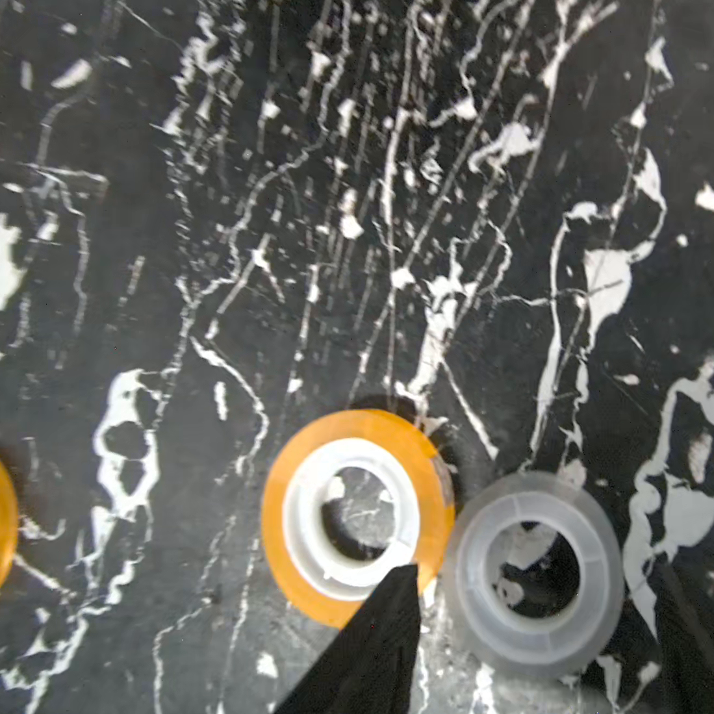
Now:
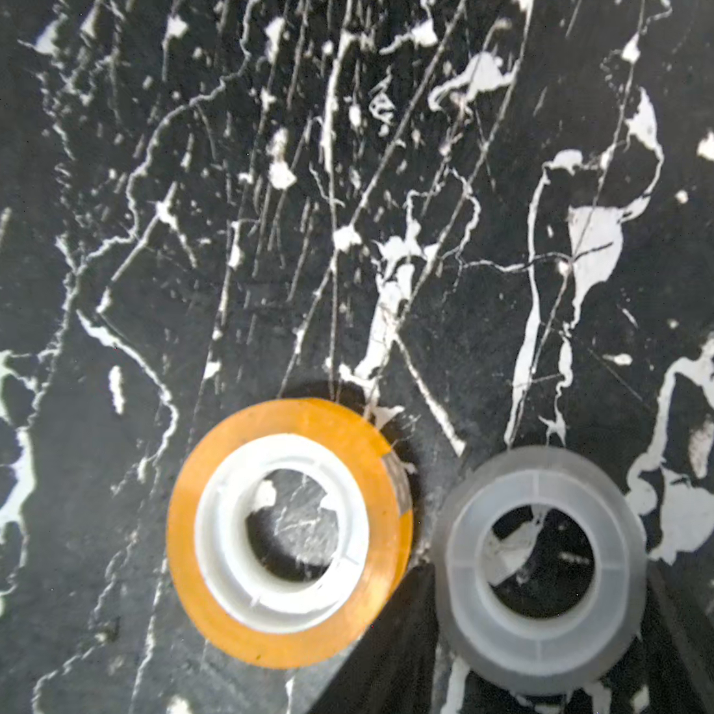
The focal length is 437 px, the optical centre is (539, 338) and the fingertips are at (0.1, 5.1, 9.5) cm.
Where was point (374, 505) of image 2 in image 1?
[424, 498]
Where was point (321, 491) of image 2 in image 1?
[381, 486]
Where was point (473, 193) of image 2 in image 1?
[505, 240]
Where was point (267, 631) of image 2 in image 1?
[338, 598]
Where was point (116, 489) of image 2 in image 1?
[219, 481]
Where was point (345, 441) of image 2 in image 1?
[400, 445]
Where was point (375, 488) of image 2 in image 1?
[425, 484]
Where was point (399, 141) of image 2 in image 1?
[445, 198]
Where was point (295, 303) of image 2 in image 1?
[361, 331]
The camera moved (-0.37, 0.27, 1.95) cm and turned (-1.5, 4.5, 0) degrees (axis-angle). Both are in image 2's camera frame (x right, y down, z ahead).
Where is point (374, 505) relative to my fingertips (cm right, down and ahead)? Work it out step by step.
Same point in image 1: (424, 498)
Lens distortion: small, but non-square pixels can throw off triangulation
Estimated depth ≈ 9.6 cm
Right of the camera ≈ -3.6 cm
Down from the camera ≈ 3.4 cm
From the fingertips = (right, down, depth) - fingertips = (-3.6, 3.4, 9.6) - (0.1, 5.1, 9.5) = (-3.7, -1.7, 0.1) cm
Would closing now pinch that exact spot? maybe
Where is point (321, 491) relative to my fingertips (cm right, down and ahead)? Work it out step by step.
Same point in image 1: (381, 486)
Lens distortion: small
Corrected for the turn = (381, 486) rotated by (1.5, -4.5, 0) degrees = (343, 478)
Shift in x = 343 - 321 = 22 px
Pixels from centre = 343 - 539 = -196 px
Depth = (focal length · move right - pixels from centre · move ahead) / shift = (437 · (-0.37) - (-196) · 1.95) / 22 = (-161.69 - (-382.2)) / 22 = 220.51 / 22 = 10.0 cm
Right of the camera ≈ -5.0 cm
Down from the camera ≈ 3.3 cm
From the fingertips = (right, down, depth) - fingertips = (-5.0, 3.3, 10.0) - (0.1, 5.1, 9.5) = (-5.1, -1.8, 0.5) cm
Would closing now pinch that exact spot? no
